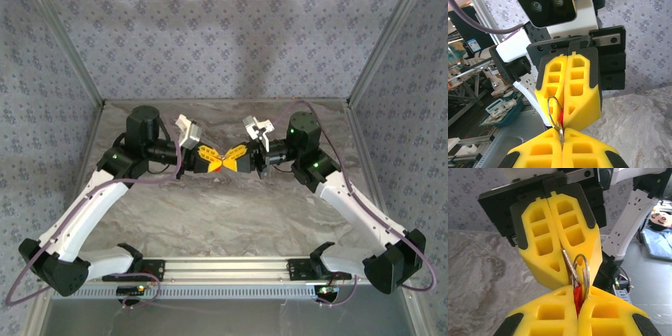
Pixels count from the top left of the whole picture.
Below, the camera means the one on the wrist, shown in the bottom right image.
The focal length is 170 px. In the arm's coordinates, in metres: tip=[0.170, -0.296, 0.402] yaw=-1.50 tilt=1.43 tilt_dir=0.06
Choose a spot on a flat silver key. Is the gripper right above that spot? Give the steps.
Flat silver key: pixel (568, 262)
Spot straight below the gripper: (577, 296)
Gap right in the image ≈ -0.006 m
Gap up in the image ≈ 0.011 m
Image right, in the arm's axes = (cos(yaw), sin(yaw)) = (cos(-1.50), sin(-1.50)) = (0.071, -0.997)
Image up, in the arm's axes = (-sin(yaw), cos(yaw)) = (0.997, 0.071)
Move = gap right * image right + gap up * image up = -0.006 * (0.071, -0.997) + 0.011 * (0.997, 0.071) = (0.011, 0.007) m
Target = tip + move = (0.170, -0.296) + (0.011, 0.007) = (0.181, -0.289) m
Length of the move = sqrt(0.011^2 + 0.007^2) = 0.013 m
Lined up (within 0.02 m)? 0.013 < 0.02, so yes
